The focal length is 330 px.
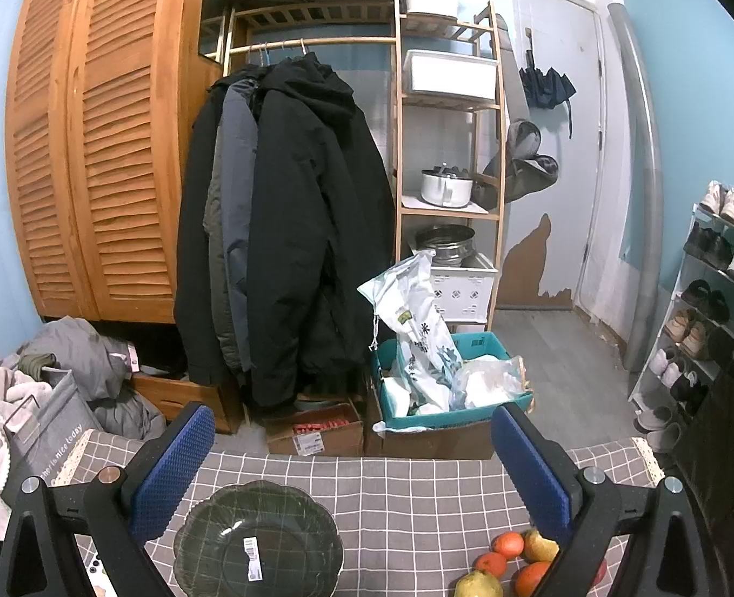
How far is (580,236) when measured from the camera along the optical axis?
1.663m

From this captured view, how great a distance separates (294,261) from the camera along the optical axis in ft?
2.066

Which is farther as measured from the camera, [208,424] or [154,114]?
[154,114]

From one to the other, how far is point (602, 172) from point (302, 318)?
73.25 inches

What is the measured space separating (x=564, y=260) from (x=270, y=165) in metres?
1.792

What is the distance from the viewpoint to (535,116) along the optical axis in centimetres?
138.0

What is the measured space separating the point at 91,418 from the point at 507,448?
784 millimetres

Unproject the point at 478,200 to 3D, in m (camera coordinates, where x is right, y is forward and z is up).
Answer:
(0.354, 0.977, 0.309)

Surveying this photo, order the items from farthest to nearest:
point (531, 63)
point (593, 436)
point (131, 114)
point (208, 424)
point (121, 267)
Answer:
point (531, 63)
point (593, 436)
point (121, 267)
point (131, 114)
point (208, 424)

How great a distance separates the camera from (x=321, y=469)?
486 mm

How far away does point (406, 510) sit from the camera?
0.426m

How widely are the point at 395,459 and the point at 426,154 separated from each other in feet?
3.101

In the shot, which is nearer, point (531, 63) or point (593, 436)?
point (593, 436)

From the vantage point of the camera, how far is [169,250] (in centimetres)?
68.7

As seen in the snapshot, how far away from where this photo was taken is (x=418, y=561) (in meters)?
0.350

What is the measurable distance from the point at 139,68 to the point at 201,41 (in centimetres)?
25.3

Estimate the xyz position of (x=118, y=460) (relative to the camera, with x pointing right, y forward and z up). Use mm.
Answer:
(-463, 434, -302)

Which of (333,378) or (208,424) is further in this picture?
(333,378)

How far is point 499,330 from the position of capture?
5.426 feet

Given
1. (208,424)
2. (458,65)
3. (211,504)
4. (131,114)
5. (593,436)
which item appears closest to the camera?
(208,424)

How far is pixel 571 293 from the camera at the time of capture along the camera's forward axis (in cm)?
183.1

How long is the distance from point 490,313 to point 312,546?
2.532 feet

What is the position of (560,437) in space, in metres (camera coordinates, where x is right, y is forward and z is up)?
(0.706, 0.976, -0.492)
